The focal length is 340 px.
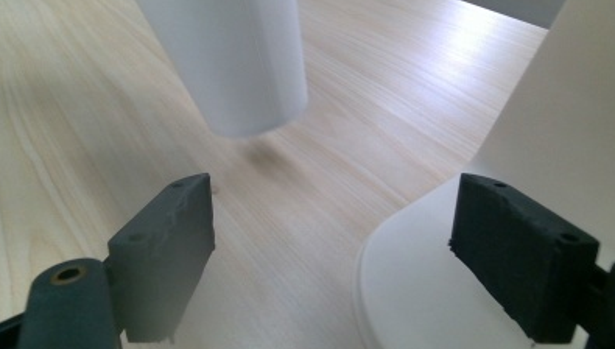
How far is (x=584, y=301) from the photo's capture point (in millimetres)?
65

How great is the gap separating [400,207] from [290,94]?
86 mm

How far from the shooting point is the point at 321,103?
25.9cm

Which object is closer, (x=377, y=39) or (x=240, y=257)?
(x=240, y=257)

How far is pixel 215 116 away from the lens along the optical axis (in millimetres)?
175

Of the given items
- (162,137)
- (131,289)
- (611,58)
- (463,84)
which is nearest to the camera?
(131,289)

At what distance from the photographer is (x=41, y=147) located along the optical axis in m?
0.20

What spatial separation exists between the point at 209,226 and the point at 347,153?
141mm

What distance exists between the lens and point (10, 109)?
218 millimetres

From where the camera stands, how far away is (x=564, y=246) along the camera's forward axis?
0.06m

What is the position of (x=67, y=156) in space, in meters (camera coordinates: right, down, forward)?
(-0.139, -0.010, 0.194)

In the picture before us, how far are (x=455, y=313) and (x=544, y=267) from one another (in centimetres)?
8.1

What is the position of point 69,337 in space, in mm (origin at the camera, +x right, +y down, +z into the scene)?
(-32, 22, 45)

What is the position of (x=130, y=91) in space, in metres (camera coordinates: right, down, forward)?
(-0.133, -0.062, 0.251)

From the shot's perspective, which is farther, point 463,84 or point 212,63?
point 463,84

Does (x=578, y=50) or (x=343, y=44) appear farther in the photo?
(x=343, y=44)

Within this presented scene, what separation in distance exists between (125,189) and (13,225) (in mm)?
50

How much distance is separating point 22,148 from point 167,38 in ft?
0.40

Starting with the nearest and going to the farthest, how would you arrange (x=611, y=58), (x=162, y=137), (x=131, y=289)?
(x=131, y=289), (x=611, y=58), (x=162, y=137)

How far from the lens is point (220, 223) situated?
0.17 meters

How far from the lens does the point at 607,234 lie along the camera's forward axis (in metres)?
0.14

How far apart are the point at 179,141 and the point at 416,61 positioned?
0.23 meters

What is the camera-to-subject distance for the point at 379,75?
29.3 centimetres
